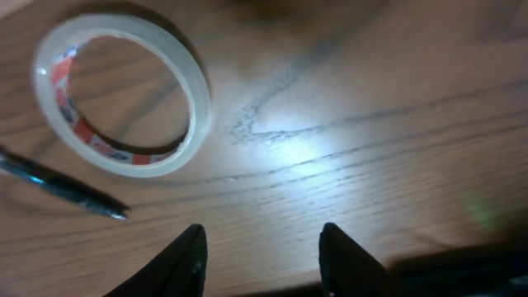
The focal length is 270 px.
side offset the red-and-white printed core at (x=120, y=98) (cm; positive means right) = -8
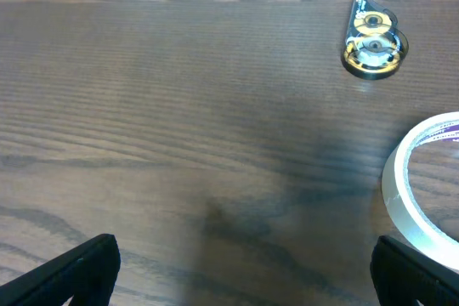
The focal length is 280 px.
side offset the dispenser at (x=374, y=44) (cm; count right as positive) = +10
